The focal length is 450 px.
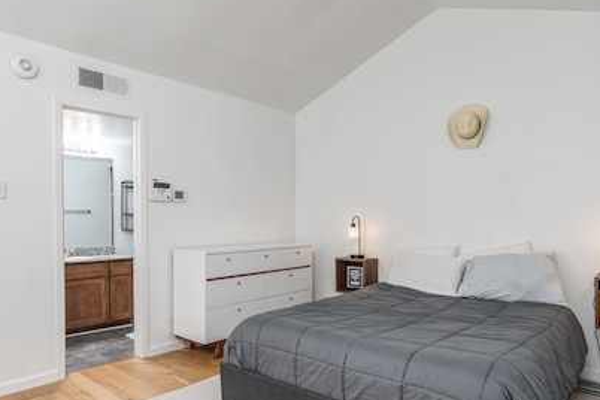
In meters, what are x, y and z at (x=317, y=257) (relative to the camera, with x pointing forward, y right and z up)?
(4.96, 0.18, -0.65)

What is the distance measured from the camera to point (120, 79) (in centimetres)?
356

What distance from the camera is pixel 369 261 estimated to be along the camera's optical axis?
433 cm

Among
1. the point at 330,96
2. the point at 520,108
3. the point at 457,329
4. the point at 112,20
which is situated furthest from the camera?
the point at 330,96

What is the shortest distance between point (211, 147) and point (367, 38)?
175 cm

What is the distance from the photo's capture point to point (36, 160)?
301 cm

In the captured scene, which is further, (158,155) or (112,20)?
(158,155)

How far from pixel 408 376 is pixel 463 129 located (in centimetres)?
253

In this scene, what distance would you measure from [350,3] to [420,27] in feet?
3.04

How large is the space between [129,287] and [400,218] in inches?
118

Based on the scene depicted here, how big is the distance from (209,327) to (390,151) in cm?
236

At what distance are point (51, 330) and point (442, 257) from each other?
3.01 meters

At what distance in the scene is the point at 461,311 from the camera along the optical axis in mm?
2898

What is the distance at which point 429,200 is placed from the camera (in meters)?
4.16

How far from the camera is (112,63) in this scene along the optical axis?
3495 mm

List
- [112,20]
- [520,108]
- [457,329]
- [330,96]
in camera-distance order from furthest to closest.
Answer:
1. [330,96]
2. [520,108]
3. [112,20]
4. [457,329]

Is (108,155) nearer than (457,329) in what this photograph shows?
No

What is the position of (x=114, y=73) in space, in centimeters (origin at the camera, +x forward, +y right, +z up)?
(352, -148, 99)

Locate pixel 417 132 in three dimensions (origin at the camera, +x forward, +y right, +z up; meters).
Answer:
(4.25, 1.07, 0.62)

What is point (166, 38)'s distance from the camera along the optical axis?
3401mm

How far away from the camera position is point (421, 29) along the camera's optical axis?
424 cm

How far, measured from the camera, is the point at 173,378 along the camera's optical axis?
3.16m

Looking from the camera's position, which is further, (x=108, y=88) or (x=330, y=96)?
(x=330, y=96)
